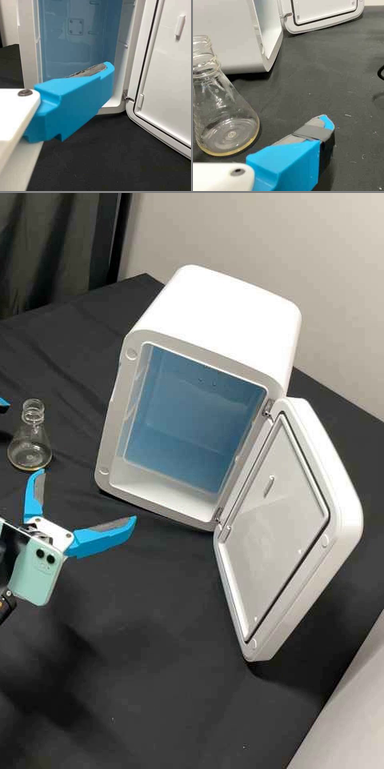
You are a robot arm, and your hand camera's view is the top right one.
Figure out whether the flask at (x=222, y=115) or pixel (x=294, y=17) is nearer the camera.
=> the flask at (x=222, y=115)
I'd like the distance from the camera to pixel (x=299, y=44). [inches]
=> 21.7 inches
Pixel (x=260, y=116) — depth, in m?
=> 0.311 metres
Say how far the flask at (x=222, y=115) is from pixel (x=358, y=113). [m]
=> 0.180 metres
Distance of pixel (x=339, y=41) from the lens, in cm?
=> 52.7 centimetres
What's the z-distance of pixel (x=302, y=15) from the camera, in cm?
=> 59.5 centimetres
